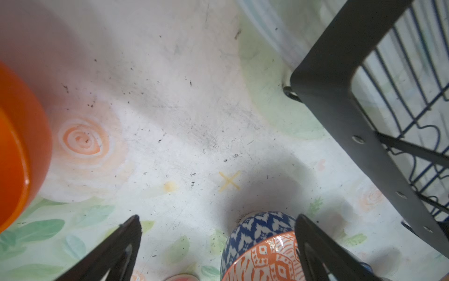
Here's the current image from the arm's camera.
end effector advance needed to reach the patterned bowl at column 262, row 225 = 3.4 cm
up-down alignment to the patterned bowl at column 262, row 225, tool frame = 4.8 cm down
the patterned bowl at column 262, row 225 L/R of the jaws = right
